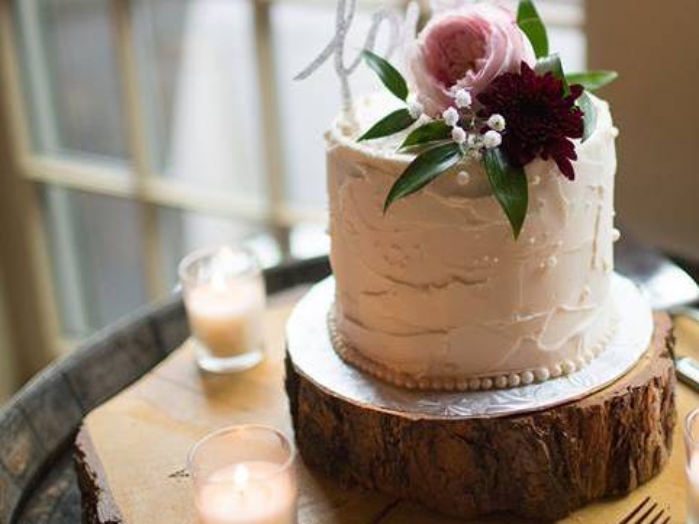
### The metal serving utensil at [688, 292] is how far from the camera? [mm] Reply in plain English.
The z-distance from the camera to the metal serving utensil at [688, 292] is 1171 mm.

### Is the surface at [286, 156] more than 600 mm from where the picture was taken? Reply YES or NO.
YES.

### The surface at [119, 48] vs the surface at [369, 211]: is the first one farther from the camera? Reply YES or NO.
YES.

